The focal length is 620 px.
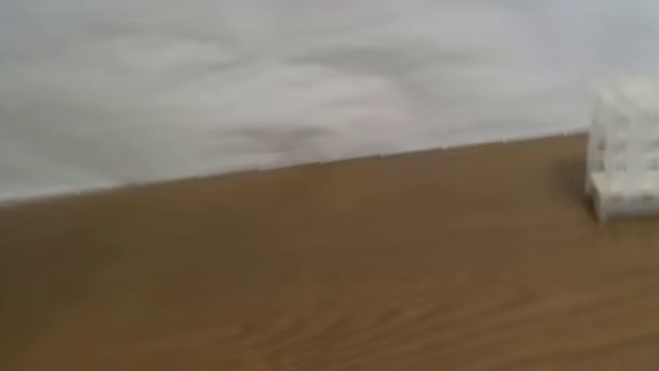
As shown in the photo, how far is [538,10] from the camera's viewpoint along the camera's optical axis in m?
0.586

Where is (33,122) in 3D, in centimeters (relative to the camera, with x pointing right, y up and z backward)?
(-30.2, 6.4, -62.6)

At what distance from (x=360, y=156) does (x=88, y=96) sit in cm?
28.0

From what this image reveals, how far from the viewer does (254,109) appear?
625 millimetres

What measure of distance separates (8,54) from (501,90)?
478 millimetres

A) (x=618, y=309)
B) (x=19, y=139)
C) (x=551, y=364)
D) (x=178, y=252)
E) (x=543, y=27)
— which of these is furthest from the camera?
(x=19, y=139)

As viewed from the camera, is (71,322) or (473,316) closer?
(473,316)

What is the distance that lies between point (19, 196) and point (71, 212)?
0.092m

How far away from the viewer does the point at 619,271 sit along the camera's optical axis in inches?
16.42

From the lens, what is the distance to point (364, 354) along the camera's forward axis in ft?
1.226

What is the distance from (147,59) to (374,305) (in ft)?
1.114

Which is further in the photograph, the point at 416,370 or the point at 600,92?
the point at 600,92

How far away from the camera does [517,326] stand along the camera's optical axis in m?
0.379

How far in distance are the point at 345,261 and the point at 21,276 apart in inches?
11.03

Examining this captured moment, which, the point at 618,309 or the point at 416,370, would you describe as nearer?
the point at 416,370

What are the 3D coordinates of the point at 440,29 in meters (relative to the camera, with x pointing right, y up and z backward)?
(0.103, 0.144, -0.593)

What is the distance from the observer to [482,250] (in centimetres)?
46.1

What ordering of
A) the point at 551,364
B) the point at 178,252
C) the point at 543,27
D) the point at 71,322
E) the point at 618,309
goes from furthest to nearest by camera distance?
the point at 543,27 → the point at 178,252 → the point at 71,322 → the point at 618,309 → the point at 551,364

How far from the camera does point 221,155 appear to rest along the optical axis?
646mm

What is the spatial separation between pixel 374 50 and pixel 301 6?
0.079 m

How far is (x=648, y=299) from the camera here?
1.268 feet

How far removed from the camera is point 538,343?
364 mm

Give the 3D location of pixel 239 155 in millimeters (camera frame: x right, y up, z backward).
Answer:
(-94, 31, -647)
